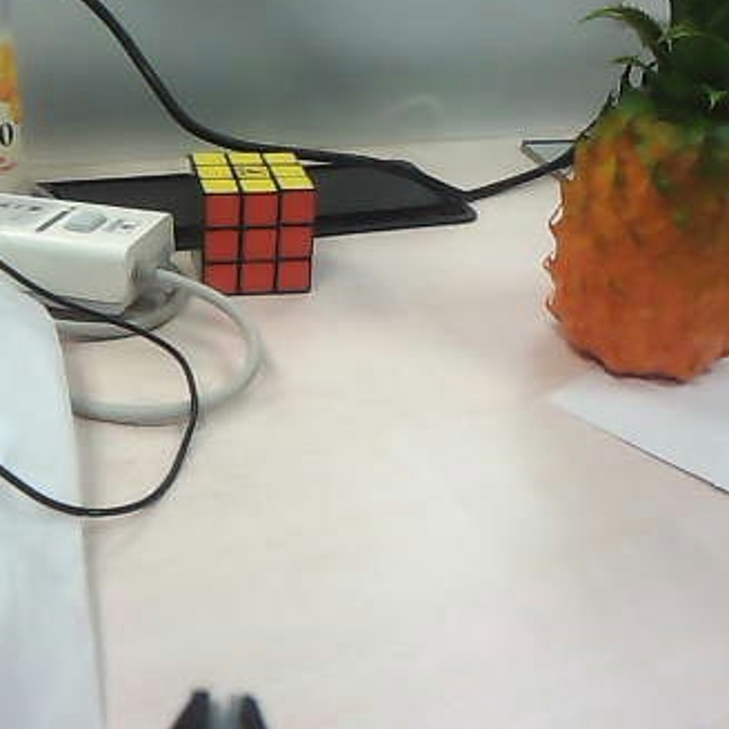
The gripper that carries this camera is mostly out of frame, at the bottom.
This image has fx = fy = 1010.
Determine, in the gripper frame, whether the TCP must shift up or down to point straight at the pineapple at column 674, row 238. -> down
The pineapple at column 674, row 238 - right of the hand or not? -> yes
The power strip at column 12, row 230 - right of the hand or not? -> no
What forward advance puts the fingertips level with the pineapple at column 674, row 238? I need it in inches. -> 12.7 inches
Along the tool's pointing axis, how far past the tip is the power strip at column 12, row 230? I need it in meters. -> 0.361 meters
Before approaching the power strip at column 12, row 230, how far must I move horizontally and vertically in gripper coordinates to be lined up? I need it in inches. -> 5.4 inches to the left; 4.6 inches down
